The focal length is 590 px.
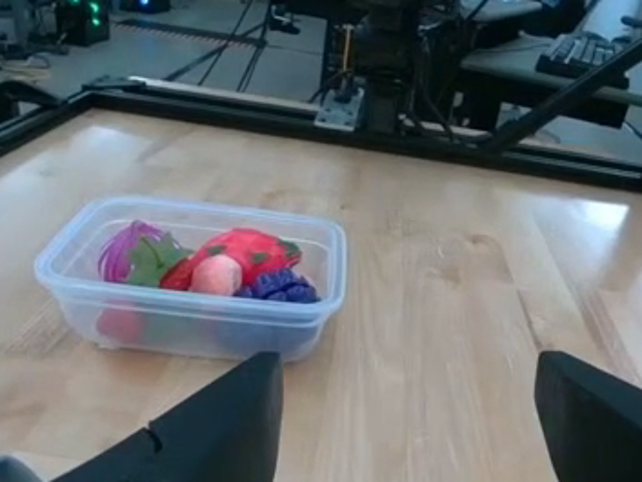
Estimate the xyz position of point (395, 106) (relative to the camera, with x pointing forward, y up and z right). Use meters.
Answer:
(0.745, 0.168, 0.094)

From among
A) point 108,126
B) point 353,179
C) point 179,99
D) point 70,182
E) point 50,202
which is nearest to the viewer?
point 50,202

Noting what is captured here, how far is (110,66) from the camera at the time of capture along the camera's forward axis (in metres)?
3.24

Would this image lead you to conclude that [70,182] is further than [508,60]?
No

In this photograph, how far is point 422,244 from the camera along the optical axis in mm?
524

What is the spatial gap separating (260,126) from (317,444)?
525mm

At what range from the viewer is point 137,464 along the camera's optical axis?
0.07m

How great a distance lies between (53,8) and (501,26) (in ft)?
10.30

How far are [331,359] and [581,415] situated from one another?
0.941ft

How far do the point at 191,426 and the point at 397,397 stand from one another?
0.920 ft

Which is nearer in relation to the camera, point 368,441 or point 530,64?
point 368,441

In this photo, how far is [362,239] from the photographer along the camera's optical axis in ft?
1.71

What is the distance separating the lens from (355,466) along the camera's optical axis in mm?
289

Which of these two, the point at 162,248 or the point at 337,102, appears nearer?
the point at 162,248

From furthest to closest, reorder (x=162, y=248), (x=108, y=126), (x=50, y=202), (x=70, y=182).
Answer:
(x=108, y=126) → (x=70, y=182) → (x=50, y=202) → (x=162, y=248)

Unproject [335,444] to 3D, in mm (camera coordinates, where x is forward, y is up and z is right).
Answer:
(302, -107, 8)

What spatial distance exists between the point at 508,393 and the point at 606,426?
293 millimetres

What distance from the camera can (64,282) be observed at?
318mm

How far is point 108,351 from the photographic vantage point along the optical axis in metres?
0.35

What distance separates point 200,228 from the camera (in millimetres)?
417

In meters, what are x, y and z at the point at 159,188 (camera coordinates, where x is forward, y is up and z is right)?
(0.570, 0.049, -0.151)

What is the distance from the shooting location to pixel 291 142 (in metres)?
0.73

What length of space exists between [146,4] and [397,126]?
3.83m
